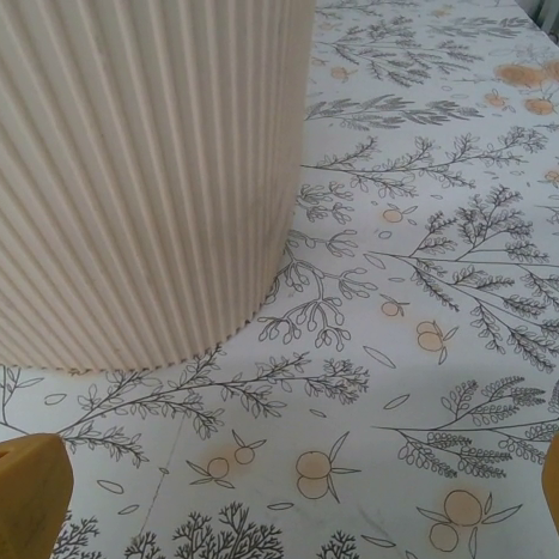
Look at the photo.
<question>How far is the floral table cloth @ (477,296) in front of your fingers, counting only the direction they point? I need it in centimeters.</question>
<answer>10.6 centimeters</answer>
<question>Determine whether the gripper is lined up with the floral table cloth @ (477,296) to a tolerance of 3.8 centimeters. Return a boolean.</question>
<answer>False</answer>
